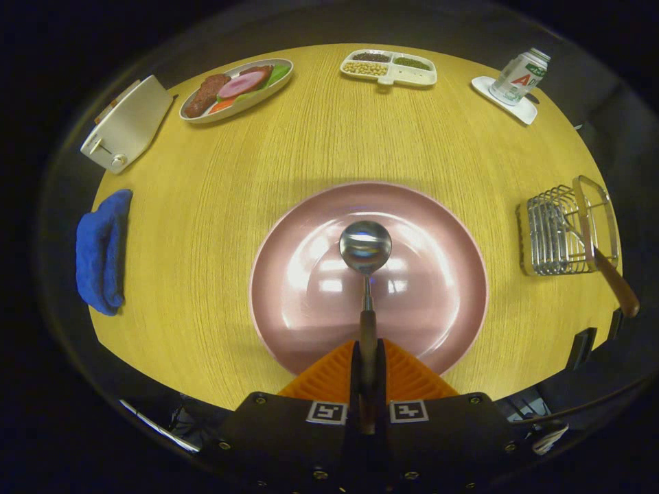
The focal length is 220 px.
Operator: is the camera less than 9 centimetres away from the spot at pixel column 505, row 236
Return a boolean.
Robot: false
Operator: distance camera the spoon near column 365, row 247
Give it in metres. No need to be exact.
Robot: 0.16 metres
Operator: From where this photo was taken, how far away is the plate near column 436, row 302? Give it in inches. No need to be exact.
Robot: 7 inches
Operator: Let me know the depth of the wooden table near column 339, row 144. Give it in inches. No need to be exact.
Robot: 9 inches
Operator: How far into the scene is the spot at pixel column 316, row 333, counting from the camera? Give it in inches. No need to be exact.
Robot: 7 inches
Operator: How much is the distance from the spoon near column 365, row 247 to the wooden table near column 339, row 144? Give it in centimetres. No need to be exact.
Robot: 15 centimetres
